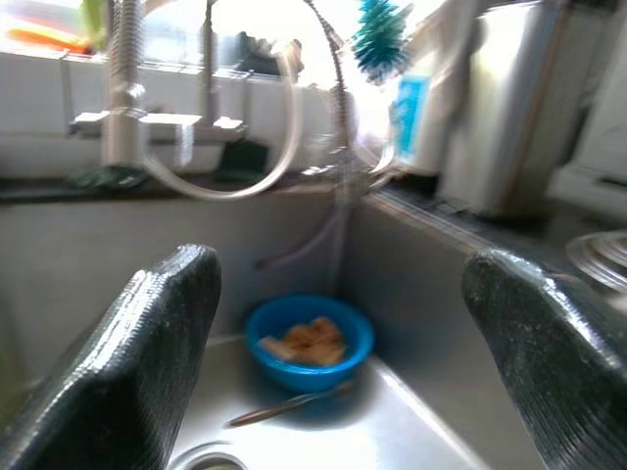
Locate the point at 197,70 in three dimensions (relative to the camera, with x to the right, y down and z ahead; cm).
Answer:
(-14.5, -19.8, 46.7)

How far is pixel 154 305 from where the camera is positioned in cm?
6.7

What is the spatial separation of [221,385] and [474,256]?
47.4cm

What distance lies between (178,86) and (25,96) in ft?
0.51

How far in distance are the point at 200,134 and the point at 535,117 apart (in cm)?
38.1

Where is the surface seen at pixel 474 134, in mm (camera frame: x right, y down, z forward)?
(197, -125, 485)

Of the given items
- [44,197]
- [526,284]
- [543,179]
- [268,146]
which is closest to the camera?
[526,284]

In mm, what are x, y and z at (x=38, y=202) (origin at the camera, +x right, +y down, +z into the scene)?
(-280, -32, 386)

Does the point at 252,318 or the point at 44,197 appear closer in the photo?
the point at 44,197

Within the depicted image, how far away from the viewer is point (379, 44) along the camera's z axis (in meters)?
0.39

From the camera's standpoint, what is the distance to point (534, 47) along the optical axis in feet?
1.36

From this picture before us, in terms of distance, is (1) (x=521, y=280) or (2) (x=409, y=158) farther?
(2) (x=409, y=158)

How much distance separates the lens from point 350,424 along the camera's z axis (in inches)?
18.42

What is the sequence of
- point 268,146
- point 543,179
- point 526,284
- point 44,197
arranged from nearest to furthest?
point 526,284
point 44,197
point 543,179
point 268,146

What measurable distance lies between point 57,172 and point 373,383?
471 mm

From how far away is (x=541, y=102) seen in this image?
0.43m

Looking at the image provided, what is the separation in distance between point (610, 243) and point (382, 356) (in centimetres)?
32.3

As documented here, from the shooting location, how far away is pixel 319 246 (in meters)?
0.59

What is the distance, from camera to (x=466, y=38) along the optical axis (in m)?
0.48

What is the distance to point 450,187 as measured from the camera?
523 millimetres

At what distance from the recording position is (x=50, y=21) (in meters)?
0.43

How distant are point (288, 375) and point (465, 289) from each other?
16.40 inches
